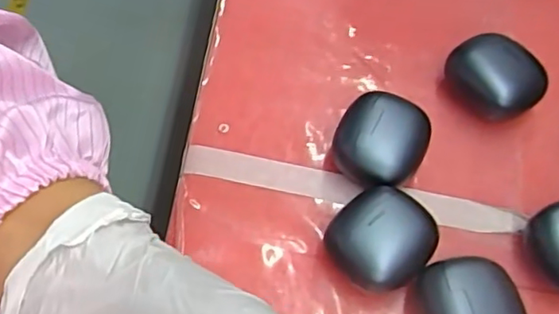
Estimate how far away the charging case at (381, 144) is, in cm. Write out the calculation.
Endpoints: (332, 139), (430, 138)
True size ≈ 5.6 cm
Apparent size = sqrt((430 - 332)^2 + (139 - 138)^2) = 98 px
Focal length ≈ 590 px
Depth = focal length * true size / apparent size = 590 * 5.6 / 98 = 33.7 cm
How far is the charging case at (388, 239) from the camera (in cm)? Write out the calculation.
Endpoints: (417, 202), (346, 274)
True size ≈ 5.4 cm
Apparent size = sqrt((417 - 346)^2 + (274 - 202)^2) = 101 px
Depth = focal length * true size / apparent size = 590 * 5.4 / 101 = 31.5 cm
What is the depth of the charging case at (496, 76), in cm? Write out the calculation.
Endpoints: (459, 44), (529, 109)
True size ≈ 5.9 cm
Apparent size = sqrt((529 - 459)^2 + (109 - 44)^2) = 96 px
Depth = focal length * true size / apparent size = 590 * 5.9 / 96 = 36.3 cm
